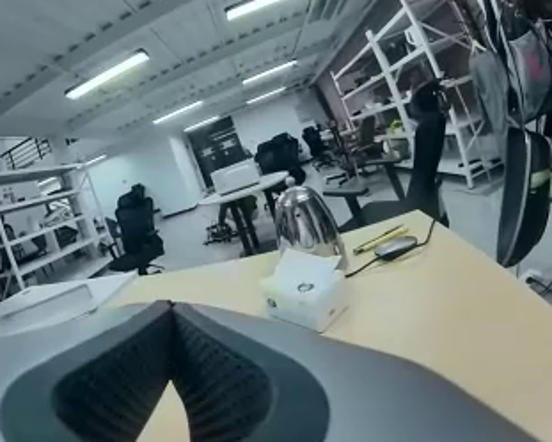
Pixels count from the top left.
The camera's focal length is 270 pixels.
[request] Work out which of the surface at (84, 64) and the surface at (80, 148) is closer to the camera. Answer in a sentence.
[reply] Between the surface at (84, 64) and the surface at (80, 148), the one closer to the camera is the surface at (84, 64).
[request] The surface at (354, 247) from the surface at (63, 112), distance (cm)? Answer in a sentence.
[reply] The actual distance between the surface at (354, 247) and the surface at (63, 112) is close to 494 cm.
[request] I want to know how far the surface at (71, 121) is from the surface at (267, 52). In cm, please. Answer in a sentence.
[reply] A string stretched from the surface at (71, 121) to the surface at (267, 52) would measure 402 cm.
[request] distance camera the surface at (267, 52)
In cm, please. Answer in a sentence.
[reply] Measured from the camera, the surface at (267, 52) is 452 cm away.
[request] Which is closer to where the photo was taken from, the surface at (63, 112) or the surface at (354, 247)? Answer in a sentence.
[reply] Weighing the surface at (63, 112) against the surface at (354, 247) for camera distance, the nearer is the surface at (354, 247).
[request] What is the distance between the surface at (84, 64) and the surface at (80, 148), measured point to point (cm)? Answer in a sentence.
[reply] The distance separating the surface at (84, 64) and the surface at (80, 148) is roughly 299 cm.
